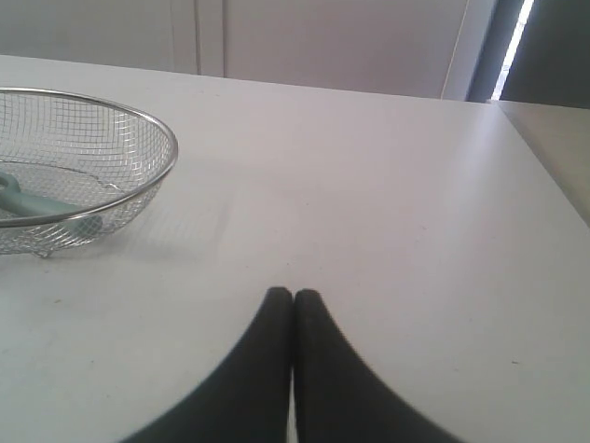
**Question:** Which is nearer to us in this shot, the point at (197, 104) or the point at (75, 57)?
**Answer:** point at (197, 104)

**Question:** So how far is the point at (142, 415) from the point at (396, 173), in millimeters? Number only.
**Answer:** 342

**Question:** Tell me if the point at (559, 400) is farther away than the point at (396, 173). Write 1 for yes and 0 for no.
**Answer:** 0

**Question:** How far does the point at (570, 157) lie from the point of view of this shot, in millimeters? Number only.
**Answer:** 558

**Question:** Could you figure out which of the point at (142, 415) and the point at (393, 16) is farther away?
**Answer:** point at (393, 16)

